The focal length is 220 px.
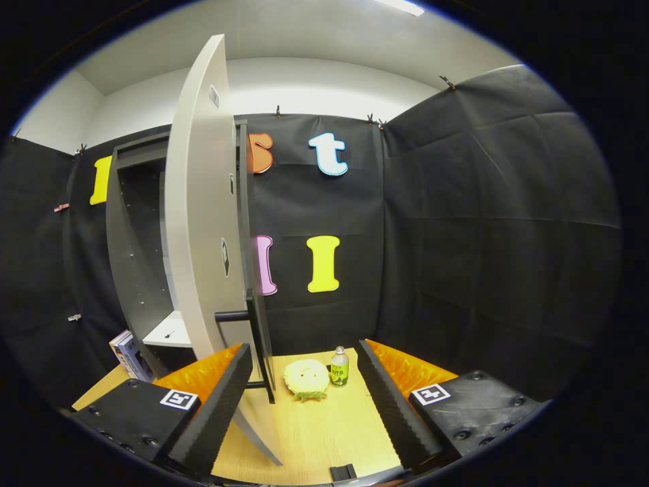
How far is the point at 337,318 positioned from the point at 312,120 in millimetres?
1247

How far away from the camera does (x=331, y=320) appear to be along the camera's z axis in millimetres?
1123

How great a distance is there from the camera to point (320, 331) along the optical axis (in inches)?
43.76

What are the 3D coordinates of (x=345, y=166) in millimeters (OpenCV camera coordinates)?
(116, -459, 1083)

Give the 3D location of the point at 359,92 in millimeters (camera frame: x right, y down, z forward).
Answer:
(258, -1140, 1119)

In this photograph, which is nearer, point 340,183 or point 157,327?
point 157,327

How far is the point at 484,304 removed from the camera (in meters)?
0.58

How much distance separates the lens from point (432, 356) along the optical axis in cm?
78.8

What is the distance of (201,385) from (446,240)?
34.99 inches

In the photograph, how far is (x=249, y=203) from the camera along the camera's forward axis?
1.552ft

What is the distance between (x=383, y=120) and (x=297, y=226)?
947mm

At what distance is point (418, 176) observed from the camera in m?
0.91

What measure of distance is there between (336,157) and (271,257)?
666 mm

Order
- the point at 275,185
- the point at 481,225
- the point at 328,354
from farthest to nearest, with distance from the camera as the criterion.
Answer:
the point at 275,185
the point at 328,354
the point at 481,225

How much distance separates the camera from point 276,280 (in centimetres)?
102.9

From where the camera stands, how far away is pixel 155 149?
0.40m

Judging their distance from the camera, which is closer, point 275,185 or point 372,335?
point 275,185
